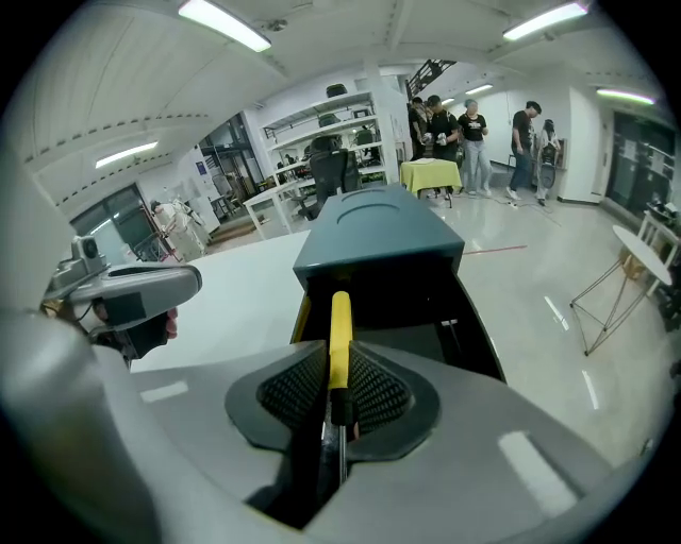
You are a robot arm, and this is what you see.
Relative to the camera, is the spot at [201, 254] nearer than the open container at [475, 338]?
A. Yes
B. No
B.
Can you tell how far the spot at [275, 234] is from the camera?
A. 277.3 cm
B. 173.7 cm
A.
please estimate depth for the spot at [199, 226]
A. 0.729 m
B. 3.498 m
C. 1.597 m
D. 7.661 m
B.
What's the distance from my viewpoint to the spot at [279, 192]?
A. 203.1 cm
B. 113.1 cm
A.
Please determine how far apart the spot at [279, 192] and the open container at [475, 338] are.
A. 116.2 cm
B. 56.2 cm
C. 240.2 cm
C.
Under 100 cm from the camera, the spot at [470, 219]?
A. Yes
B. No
B.
